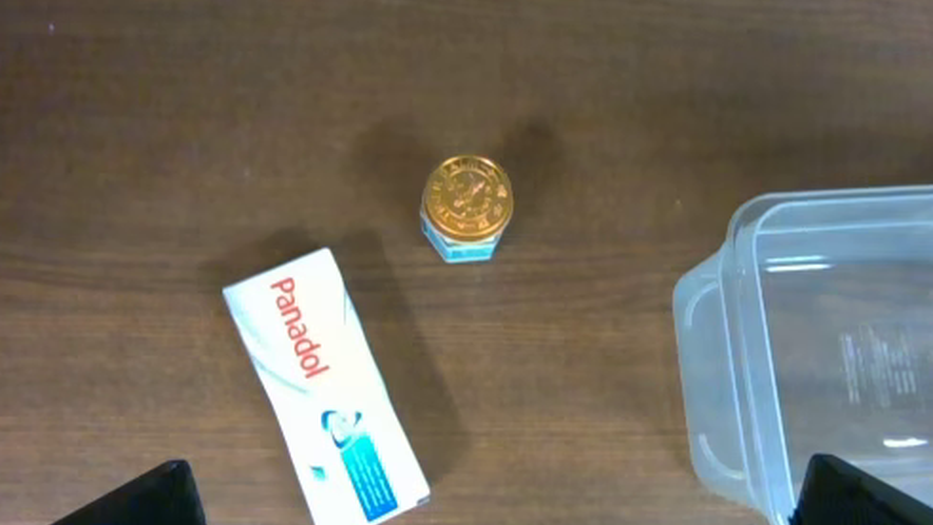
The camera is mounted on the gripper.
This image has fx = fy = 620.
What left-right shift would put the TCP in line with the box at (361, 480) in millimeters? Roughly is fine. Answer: Left: 60 millimetres
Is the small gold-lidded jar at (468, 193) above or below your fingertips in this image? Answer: Above
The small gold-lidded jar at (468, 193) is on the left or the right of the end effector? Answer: Left
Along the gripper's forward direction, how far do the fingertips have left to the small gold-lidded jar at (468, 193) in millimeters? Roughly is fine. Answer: 188 millimetres
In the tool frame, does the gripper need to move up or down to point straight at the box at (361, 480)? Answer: Down
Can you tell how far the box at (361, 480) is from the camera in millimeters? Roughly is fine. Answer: 259 millimetres
